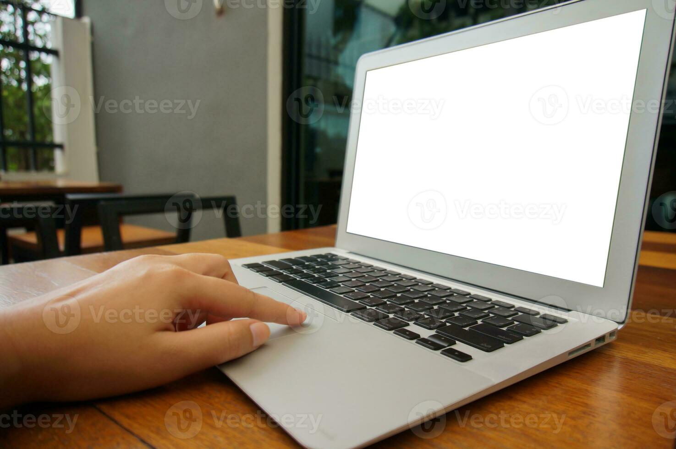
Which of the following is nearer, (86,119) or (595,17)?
(595,17)

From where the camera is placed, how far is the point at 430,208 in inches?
20.2

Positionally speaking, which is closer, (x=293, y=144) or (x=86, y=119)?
(x=293, y=144)

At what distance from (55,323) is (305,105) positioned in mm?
1769

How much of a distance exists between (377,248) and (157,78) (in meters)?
2.61

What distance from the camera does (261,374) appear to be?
26 centimetres

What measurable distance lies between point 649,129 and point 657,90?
34 mm

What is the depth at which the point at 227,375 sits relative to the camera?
26 centimetres

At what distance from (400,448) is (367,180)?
0.45 meters

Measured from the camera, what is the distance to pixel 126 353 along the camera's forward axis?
0.81 feet

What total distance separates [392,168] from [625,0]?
0.32m

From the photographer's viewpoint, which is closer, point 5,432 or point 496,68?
point 5,432

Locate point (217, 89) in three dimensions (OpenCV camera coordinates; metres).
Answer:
(-0.69, -0.78, 2.22)

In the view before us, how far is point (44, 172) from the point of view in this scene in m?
3.32

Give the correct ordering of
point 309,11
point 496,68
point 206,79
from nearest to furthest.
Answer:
1. point 496,68
2. point 309,11
3. point 206,79

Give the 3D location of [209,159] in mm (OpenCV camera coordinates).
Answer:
(-771, -391, 2314)

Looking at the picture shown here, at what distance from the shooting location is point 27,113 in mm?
3131

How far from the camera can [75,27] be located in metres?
3.16

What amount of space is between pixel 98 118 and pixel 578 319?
12.5 feet

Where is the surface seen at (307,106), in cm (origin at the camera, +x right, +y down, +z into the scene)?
(-15, -57, 188)

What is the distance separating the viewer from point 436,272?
19.5 inches

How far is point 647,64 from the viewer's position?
0.34 m

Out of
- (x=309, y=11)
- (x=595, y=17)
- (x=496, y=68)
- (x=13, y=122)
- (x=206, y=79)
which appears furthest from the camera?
(x=13, y=122)
